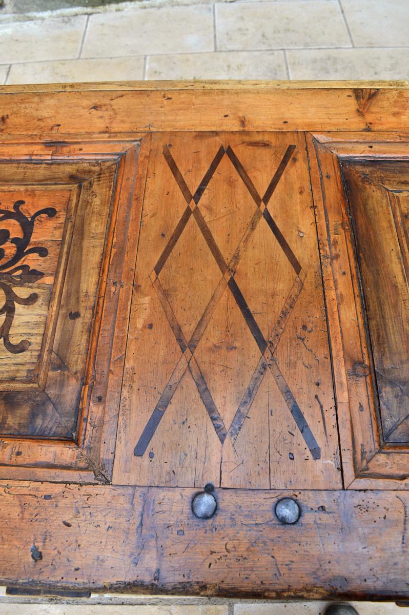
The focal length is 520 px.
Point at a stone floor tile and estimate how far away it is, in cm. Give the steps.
Location: (218, 65)
Edges: (147, 67), (285, 64)
Apparent size = √((285 - 147)² + (67 - 64)²) = 138 px
Actual size ≈ 39.0 cm
Distance from the camera = focal length · actual size / apparent size = 520 · 39.0 / 138 = 147.0 cm
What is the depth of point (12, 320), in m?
1.014
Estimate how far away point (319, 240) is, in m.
1.036
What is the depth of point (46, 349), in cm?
98.7
